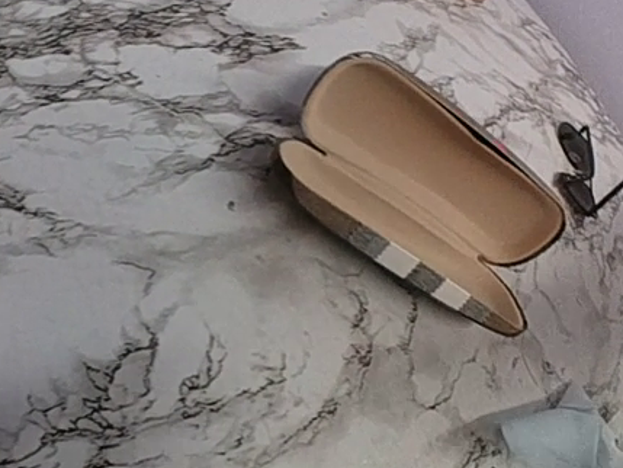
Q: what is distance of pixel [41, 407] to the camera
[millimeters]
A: 145 mm
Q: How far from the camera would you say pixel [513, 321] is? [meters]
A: 0.234 m
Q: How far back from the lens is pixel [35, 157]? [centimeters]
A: 18.5 cm
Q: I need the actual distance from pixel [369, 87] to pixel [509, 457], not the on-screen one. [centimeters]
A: 20.9 cm
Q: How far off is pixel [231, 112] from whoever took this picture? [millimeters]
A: 251 mm
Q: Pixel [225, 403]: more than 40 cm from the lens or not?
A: No
